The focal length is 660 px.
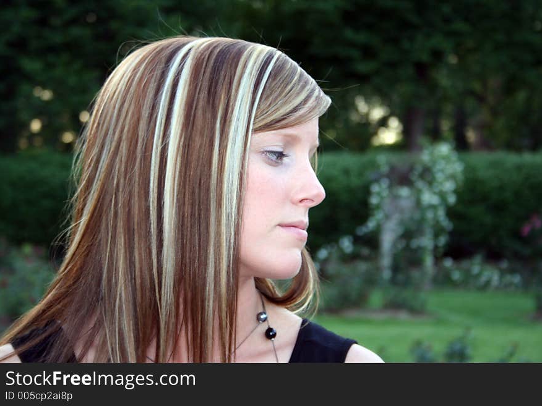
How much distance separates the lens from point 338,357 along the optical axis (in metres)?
1.66

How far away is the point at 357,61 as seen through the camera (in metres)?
20.5

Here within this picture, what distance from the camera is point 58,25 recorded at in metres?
16.5

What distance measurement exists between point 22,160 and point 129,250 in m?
14.6

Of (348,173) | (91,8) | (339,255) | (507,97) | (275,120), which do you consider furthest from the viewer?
(507,97)

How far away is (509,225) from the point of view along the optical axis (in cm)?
1349

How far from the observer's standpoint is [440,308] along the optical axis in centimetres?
981

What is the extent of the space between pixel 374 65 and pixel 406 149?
214 inches

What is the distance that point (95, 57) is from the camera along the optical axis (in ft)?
56.2

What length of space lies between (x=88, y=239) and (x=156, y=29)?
16.2 meters

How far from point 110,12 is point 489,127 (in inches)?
729

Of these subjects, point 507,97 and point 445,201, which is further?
point 507,97

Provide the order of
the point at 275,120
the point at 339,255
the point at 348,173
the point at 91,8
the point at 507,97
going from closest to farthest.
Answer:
the point at 275,120, the point at 339,255, the point at 348,173, the point at 91,8, the point at 507,97

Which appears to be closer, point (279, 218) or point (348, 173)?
point (279, 218)

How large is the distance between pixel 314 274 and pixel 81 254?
69 centimetres

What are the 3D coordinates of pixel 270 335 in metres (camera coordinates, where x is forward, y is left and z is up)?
(1.70, 0.00, -0.34)

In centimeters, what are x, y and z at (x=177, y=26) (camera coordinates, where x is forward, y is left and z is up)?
(1599, 228, 428)

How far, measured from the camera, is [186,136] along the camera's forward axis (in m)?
1.49

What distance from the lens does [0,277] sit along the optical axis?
8.33m

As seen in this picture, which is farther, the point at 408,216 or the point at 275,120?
the point at 408,216

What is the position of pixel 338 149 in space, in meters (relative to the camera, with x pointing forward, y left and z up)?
(22.41, -2.31, 1.81)

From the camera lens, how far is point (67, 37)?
54.1 ft
